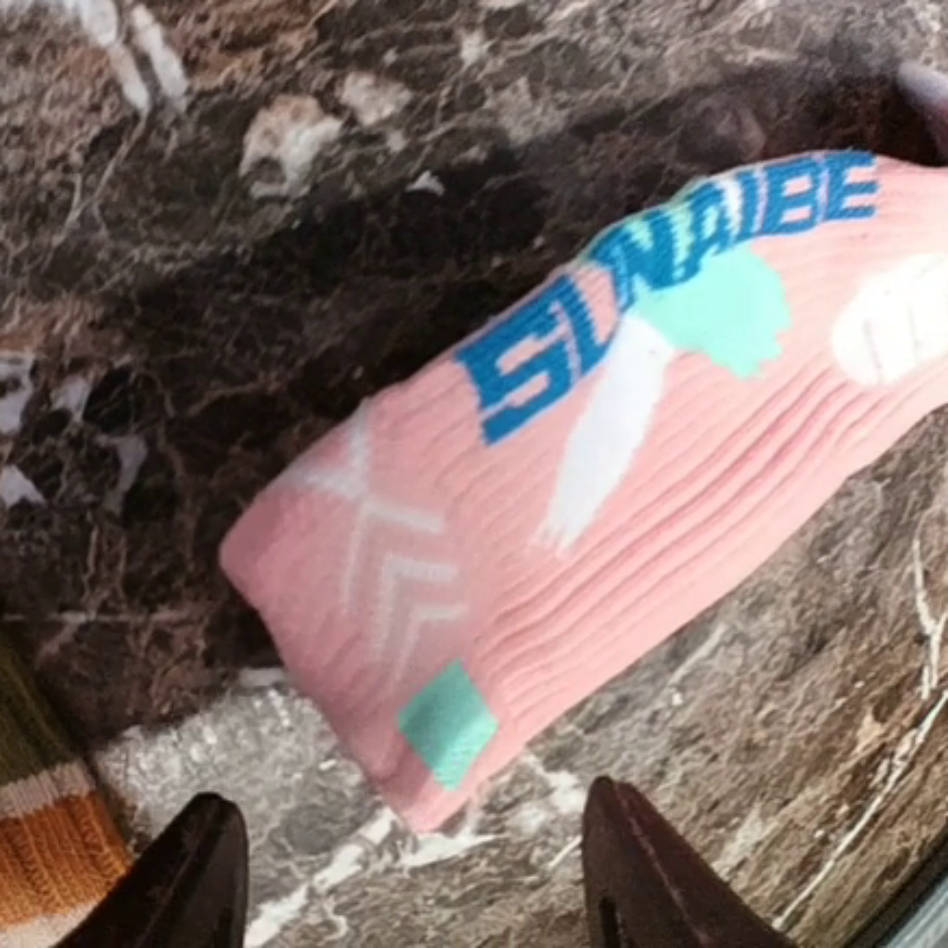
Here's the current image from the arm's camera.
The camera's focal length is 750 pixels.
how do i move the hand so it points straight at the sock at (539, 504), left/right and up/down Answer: 1.6 cm right / 3.8 cm up
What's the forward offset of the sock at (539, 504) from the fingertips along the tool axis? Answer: 2.4 cm
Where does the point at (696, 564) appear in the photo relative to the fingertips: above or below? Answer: above
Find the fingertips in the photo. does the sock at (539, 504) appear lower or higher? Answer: higher
